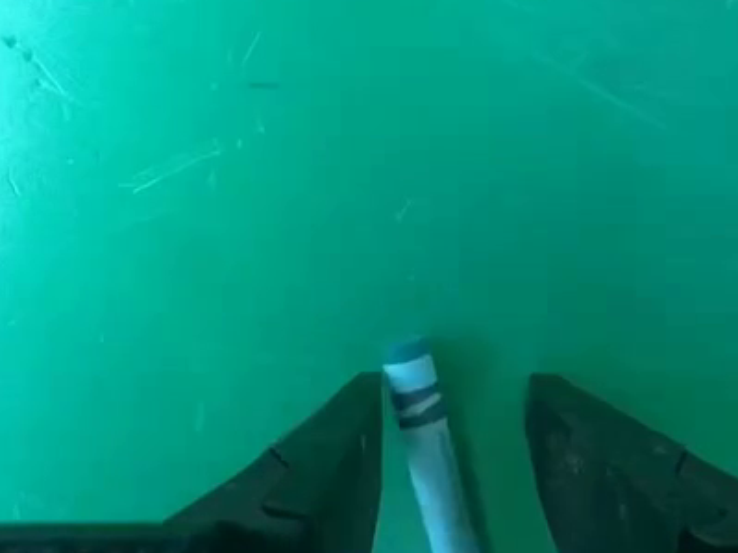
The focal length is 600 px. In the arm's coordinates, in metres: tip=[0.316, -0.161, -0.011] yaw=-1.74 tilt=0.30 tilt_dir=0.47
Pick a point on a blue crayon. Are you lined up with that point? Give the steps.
Blue crayon: pixel (428, 466)
Spot straight below the gripper: (460, 400)
Error right in the image ≈ -0.005 m
Error up in the image ≈ -0.010 m
Image right, in the arm's axes = (cos(yaw), sin(yaw)) = (cos(-1.74), sin(-1.74)) = (-0.168, -0.986)
Image up, in the arm's axes = (-sin(yaw), cos(yaw)) = (0.986, -0.168)
Move = error right * image right + error up * image up = -0.005 * (-0.168, -0.986) + (-0.010) * (0.986, -0.168) = (-0.009, 0.007) m
Goal = tip + move = (0.316, -0.161) + (-0.009, 0.007) = (0.307, -0.154) m
Length of the move = sqrt((-0.009)^2 + 0.007^2) = 0.011 m
Lined up (within 0.02 m)? 0.011 < 0.02, so yes
